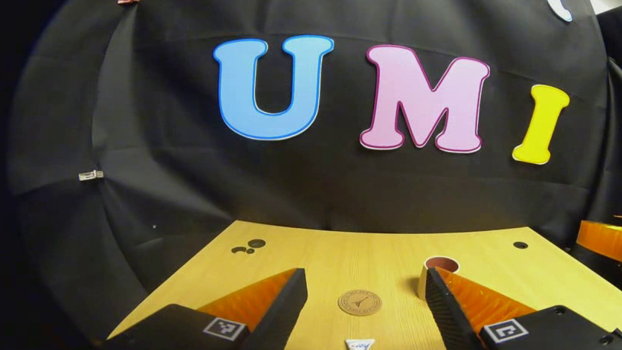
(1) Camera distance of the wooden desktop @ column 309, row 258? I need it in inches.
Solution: 24.3 in
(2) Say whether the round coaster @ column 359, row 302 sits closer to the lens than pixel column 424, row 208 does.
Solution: Yep
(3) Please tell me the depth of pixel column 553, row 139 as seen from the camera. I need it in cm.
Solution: 49.2 cm
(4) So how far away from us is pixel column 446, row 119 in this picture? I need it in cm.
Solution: 56.0 cm
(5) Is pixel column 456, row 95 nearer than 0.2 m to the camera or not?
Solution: Nope
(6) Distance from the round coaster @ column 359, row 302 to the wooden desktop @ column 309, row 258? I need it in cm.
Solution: 21.4 cm
